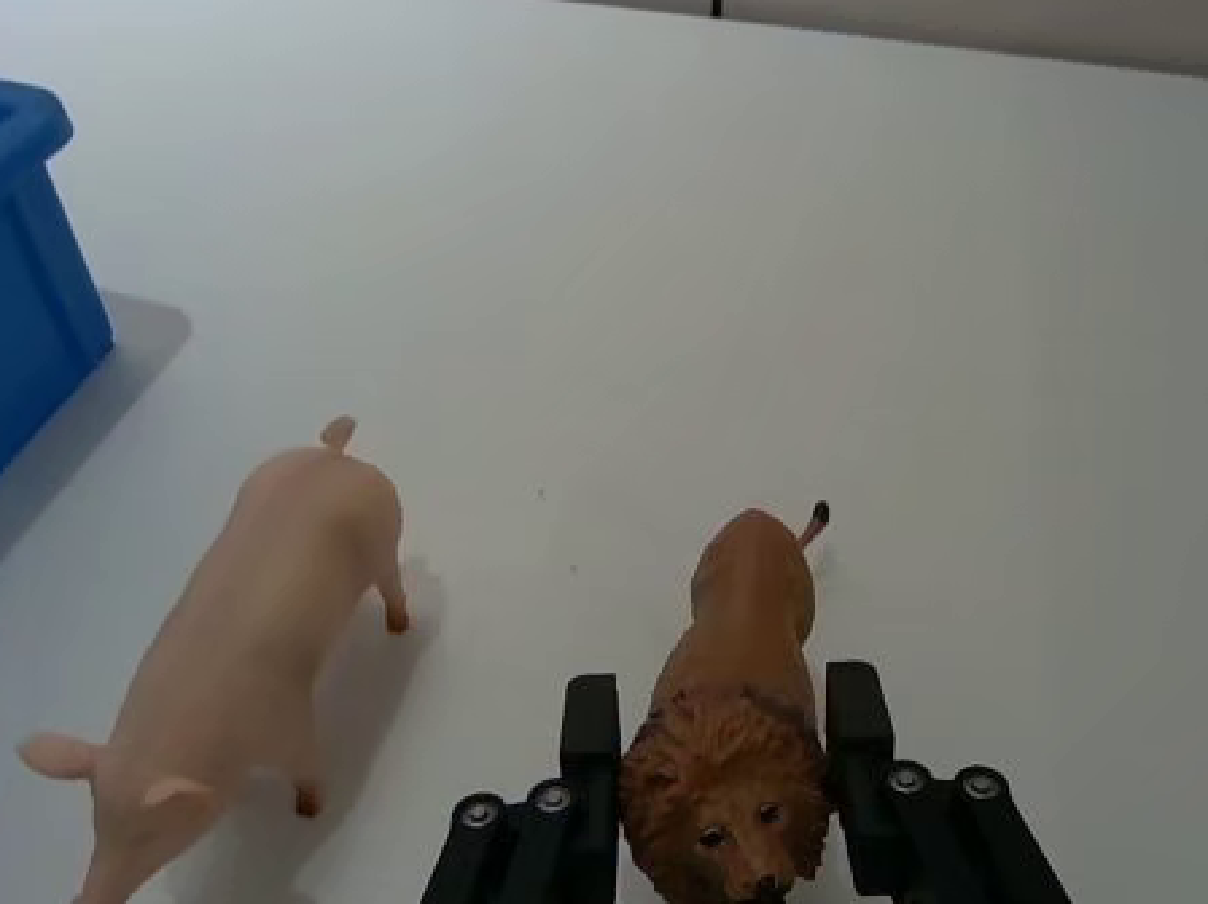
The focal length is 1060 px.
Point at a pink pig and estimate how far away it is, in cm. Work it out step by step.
Pixel: (221, 692)
Opposite edges: (87, 875), (400, 506)
Apparent span = sqrt((400 - 87)^2 + (875 - 506)^2) = 484 px
Actual span: about 8.1 cm
Depth = focal length * actual span / apparent span = 1060 * 8.1 / 484 = 17.7 cm
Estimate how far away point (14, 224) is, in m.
0.250
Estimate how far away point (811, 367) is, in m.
0.304
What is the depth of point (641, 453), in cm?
27.6
